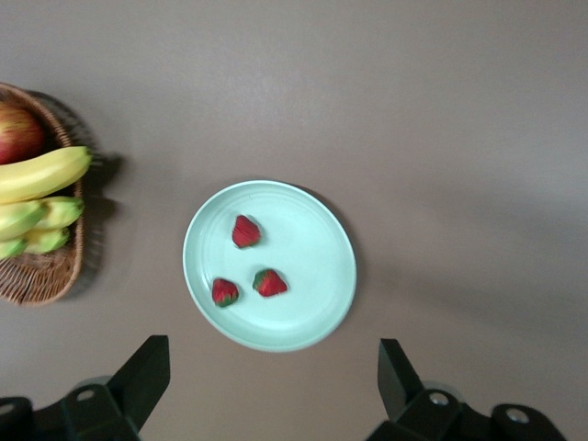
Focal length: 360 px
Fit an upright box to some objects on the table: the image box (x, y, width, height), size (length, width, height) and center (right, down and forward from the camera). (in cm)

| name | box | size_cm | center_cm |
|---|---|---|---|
| turquoise plate | [183, 181, 173, 171] | [19.3, 19.3, 2.2] | [-3.0, 5.3, 40.8] |

